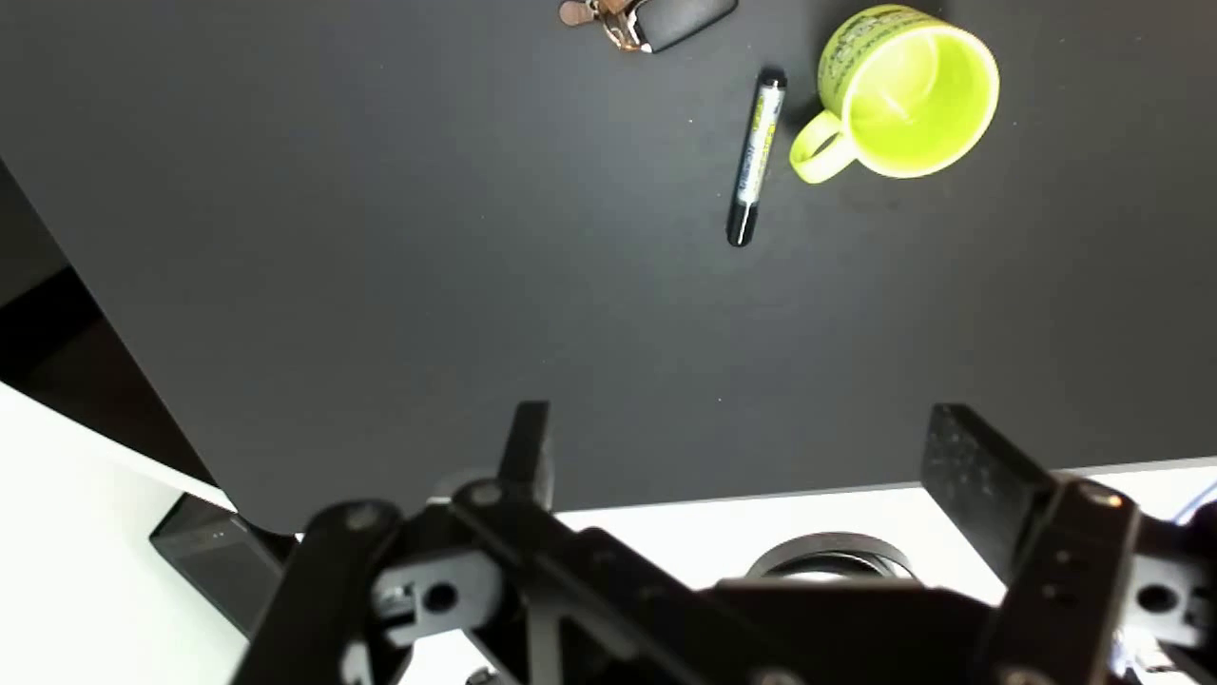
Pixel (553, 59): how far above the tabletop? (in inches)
About 0.0 inches.

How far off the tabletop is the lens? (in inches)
About 20.6 inches.

